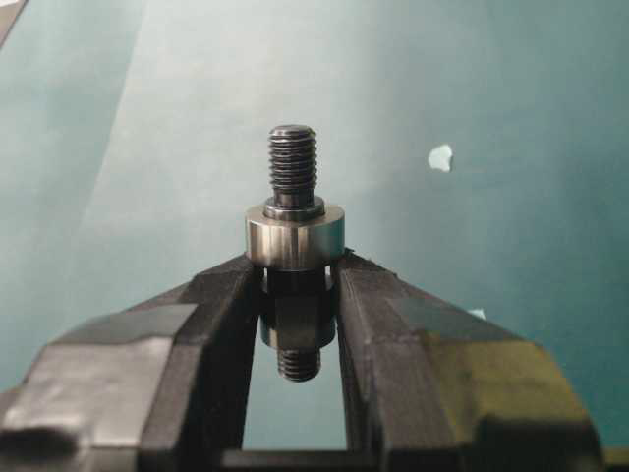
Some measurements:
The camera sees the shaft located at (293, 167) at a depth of 14.5 cm.
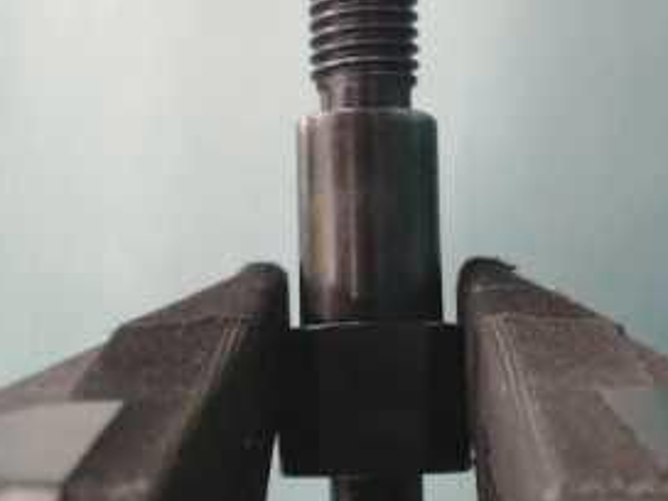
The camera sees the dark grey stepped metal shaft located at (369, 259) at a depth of 15.7 cm.
